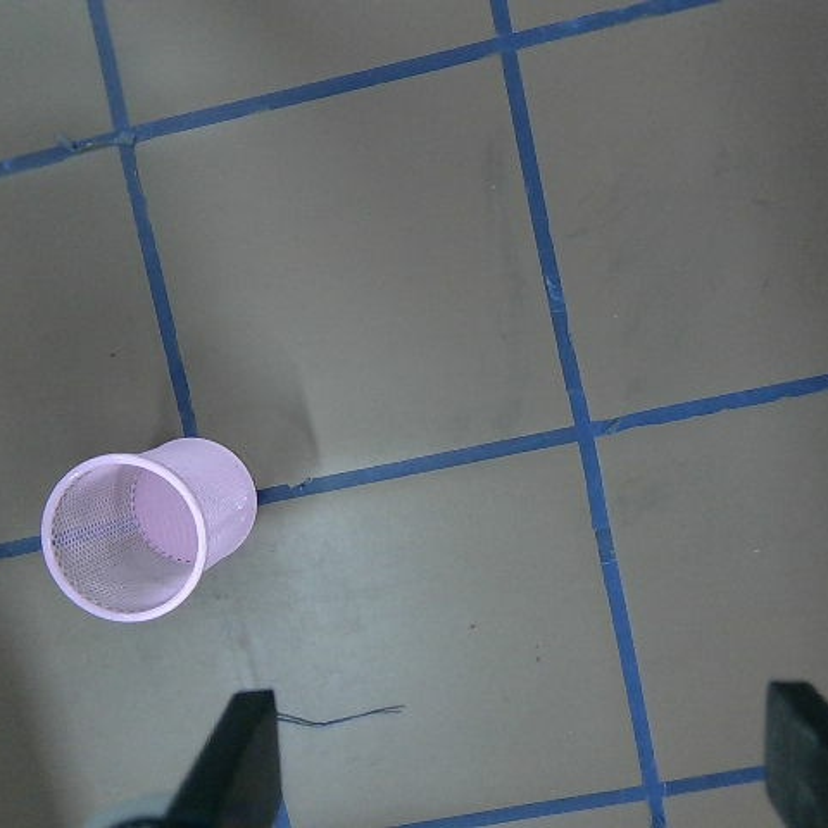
Question: How much reach is still needed along the approach axis to get level with the pink cup (cm)? Number only.
Answer: 34.9

Question: what sideways move puts the gripper in line with the pink cup (cm)?
Answer: 21.8 left

